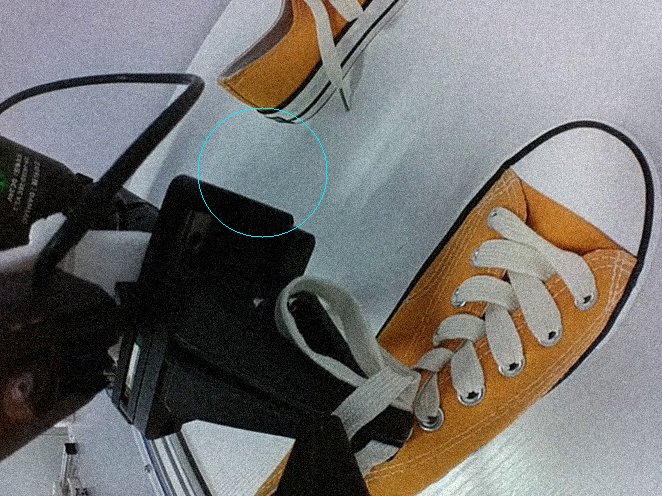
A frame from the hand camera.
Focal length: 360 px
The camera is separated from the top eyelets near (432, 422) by 110 mm.
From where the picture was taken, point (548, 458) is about 121 mm away.
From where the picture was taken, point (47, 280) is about 66 mm away.
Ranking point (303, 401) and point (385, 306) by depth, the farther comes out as point (385, 306).
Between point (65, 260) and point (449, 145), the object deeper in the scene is point (449, 145).
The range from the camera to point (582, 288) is 93 mm.
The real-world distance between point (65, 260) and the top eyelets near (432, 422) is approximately 127 mm.
